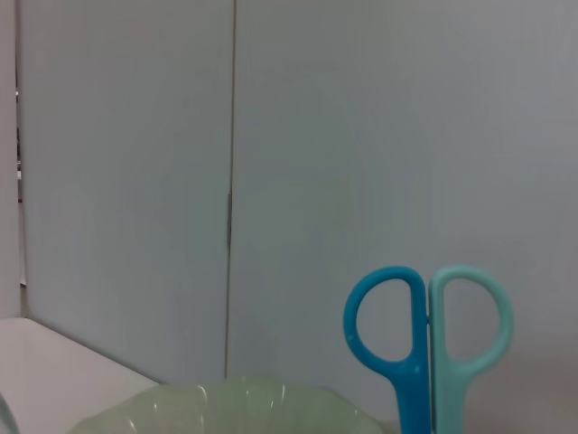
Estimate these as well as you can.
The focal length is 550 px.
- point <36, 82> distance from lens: 68 cm
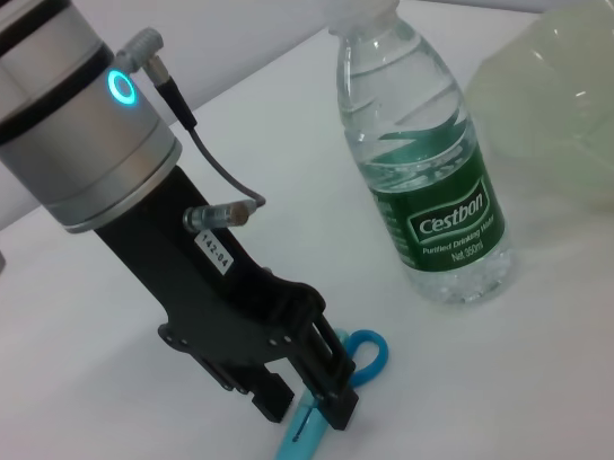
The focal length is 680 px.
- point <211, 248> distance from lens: 27 cm
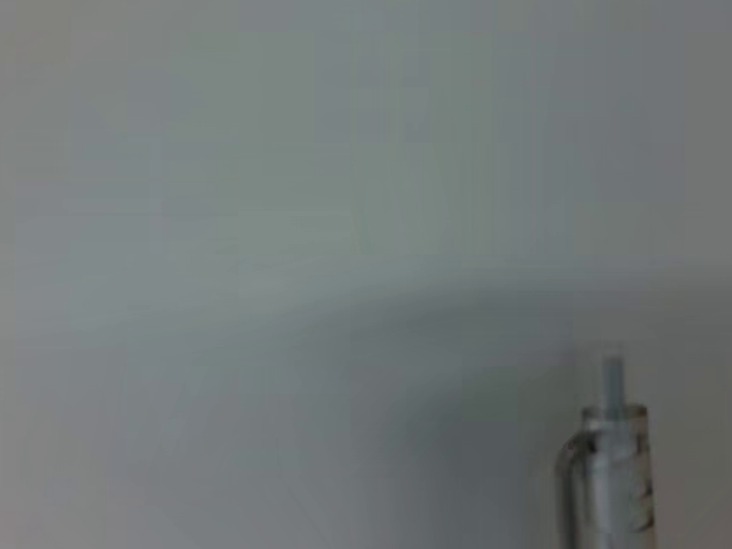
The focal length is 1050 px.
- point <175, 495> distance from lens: 19 cm
